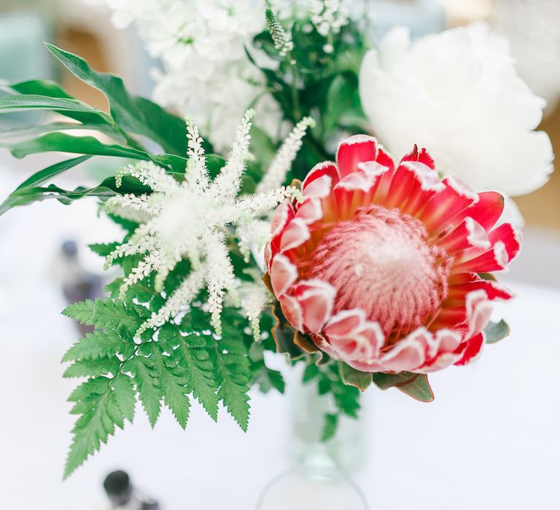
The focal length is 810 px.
[INFO] camera-to-white peony located at [459, 106] distance: 463 mm
[INFO] est. distance the white peony located at [459, 106] to the long green leaf located at [91, 148]: 207 mm
[INFO] the long green leaf located at [91, 148] depth (from camera): 419 mm
[INFO] the white flower cluster located at [197, 228] vs the surface at [40, 395] farther: the surface at [40, 395]
[INFO] true distance the pink protea flower located at [390, 261] to the white flower cluster located at [197, 228]: 95 mm
[INFO] farther of the surface at [511, 242] and the surface at [171, 431]: the surface at [171, 431]
[INFO] the pink protea flower located at [390, 261] z distance from camera: 395 mm
